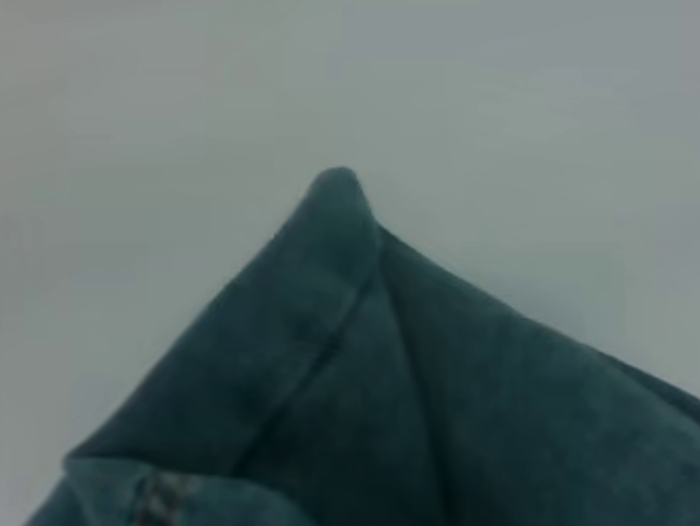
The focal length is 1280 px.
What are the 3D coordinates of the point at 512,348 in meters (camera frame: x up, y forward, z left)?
(-0.020, 0.297, -0.038)

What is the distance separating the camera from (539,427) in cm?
28.4

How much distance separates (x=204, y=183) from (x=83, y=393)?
0.283 ft

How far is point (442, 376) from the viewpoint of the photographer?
301 mm

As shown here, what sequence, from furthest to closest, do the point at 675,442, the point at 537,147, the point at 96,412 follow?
1. the point at 537,147
2. the point at 96,412
3. the point at 675,442

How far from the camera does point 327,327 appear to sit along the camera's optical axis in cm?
29.7

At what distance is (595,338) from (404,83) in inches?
4.81

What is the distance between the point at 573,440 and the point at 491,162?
0.144 meters

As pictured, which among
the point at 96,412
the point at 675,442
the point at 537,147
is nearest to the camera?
the point at 675,442

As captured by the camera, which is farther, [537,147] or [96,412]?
[537,147]

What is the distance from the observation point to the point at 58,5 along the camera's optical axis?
0.460 meters

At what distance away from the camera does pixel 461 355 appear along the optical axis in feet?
0.988

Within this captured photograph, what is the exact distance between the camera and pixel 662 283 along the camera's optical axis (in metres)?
0.370

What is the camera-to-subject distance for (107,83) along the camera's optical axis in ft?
1.411

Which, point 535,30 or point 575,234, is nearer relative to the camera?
point 575,234

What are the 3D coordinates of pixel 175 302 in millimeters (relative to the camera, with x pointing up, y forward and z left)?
(-11, 363, 49)

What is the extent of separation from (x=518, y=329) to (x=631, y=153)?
130mm

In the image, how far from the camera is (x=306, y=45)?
44.6 centimetres

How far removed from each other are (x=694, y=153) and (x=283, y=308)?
0.570ft

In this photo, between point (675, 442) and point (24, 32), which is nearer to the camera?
point (675, 442)

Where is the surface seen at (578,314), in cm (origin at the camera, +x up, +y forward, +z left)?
(-1.5, 36.1, -6.4)

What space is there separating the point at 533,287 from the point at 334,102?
10.1 centimetres

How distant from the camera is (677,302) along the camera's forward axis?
1.195 feet
